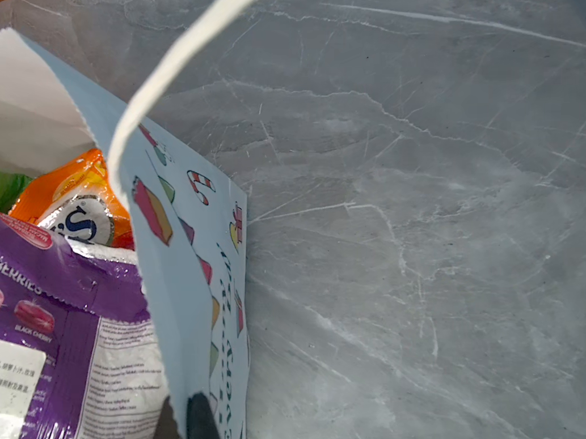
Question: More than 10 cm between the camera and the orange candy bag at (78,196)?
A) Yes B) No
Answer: A)

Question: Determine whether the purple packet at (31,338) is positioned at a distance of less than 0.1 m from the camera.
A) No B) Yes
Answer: A)

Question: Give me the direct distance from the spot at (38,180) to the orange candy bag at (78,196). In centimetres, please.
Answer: 2.3 cm

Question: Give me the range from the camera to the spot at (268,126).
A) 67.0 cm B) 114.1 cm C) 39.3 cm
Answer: C)

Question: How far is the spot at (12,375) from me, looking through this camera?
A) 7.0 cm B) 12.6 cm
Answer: B)

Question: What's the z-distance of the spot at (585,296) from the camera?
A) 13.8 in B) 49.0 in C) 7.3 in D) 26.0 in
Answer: A)

